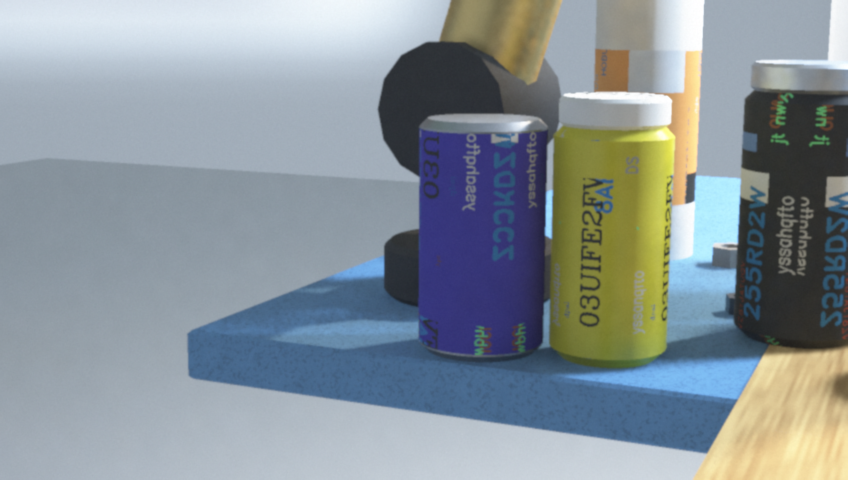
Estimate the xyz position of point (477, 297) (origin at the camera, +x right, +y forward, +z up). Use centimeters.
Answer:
(2.7, 63.3, -2.9)

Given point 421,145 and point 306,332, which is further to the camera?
point 306,332

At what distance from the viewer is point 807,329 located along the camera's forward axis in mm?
659

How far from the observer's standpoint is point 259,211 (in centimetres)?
495.8

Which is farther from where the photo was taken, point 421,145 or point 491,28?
point 491,28

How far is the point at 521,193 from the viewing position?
62.9 centimetres

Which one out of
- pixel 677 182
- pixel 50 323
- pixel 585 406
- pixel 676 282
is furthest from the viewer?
pixel 50 323

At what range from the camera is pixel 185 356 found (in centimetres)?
287.4

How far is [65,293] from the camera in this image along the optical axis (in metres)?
3.506

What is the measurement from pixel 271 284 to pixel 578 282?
305.5 cm

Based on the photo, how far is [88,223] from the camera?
4.658 meters

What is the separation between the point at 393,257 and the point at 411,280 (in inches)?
0.85

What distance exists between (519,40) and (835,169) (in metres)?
0.197

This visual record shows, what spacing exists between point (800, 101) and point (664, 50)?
0.814ft

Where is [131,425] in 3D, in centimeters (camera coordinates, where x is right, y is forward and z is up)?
(-55.5, 239.4, -35.2)

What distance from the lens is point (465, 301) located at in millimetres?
635

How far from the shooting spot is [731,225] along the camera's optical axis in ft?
3.487
